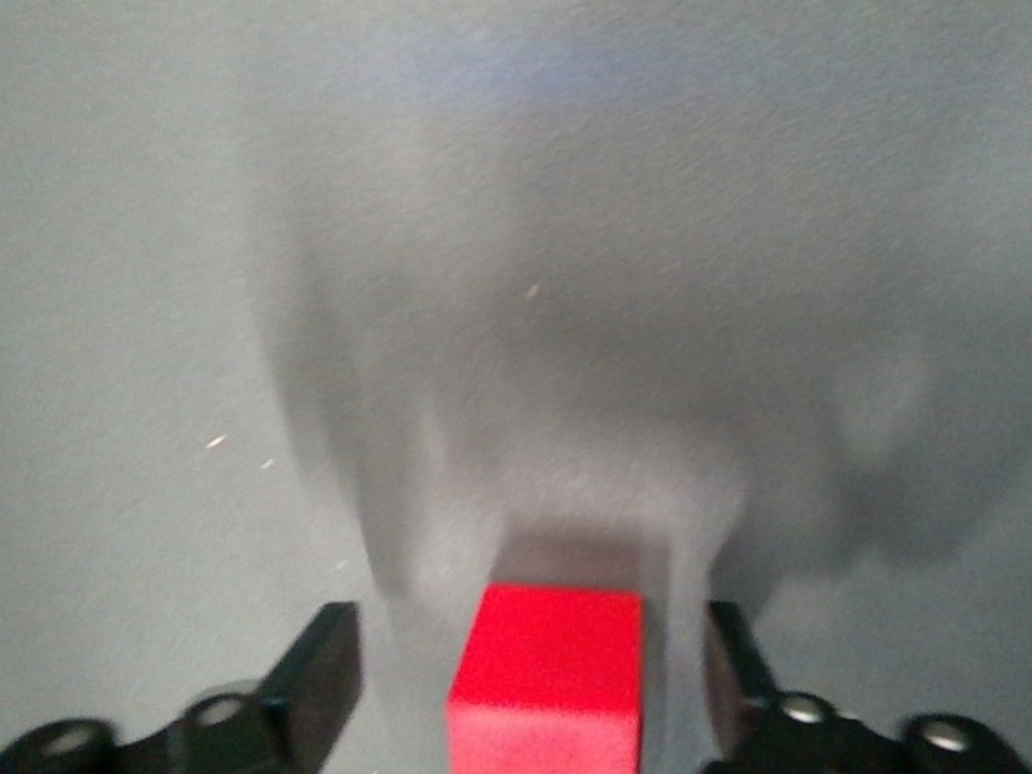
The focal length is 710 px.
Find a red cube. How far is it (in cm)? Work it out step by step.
Pixel: (544, 698)
Opposite edges: (447, 704), (639, 704)
Span in the image = 639 - 447 = 192 px
Real span ≈ 3.6 cm
Distance from the camera = focal length · real span / span in the image = 710 · 3.6 / 192 = 13.3 cm
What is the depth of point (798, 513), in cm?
14.4
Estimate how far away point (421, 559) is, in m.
0.160
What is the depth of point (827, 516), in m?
0.143
